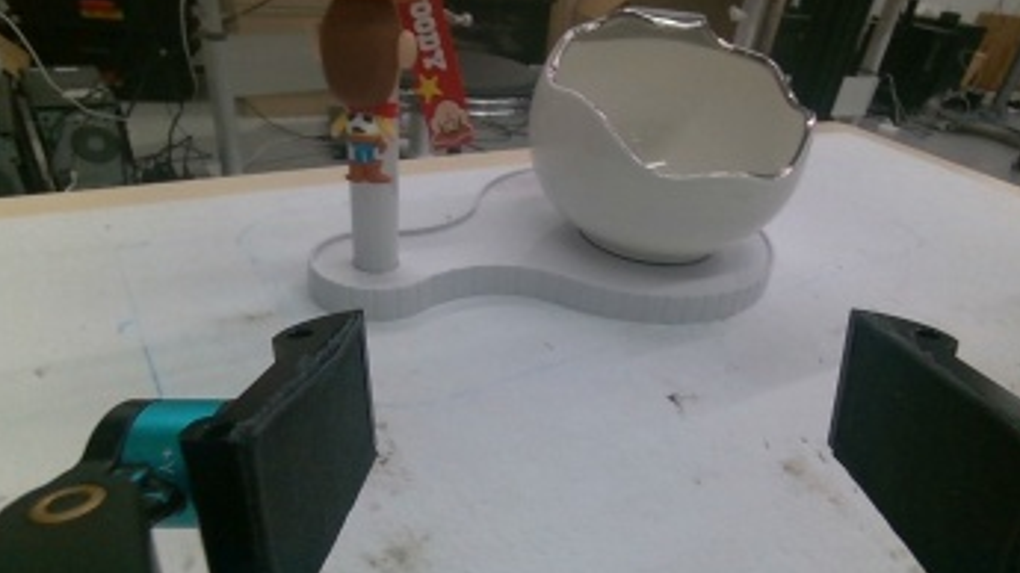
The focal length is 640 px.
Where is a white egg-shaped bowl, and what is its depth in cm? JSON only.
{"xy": [669, 125], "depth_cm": 36.4}
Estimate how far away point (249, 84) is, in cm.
167.6
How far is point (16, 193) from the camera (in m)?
1.139
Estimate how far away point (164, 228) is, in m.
0.317
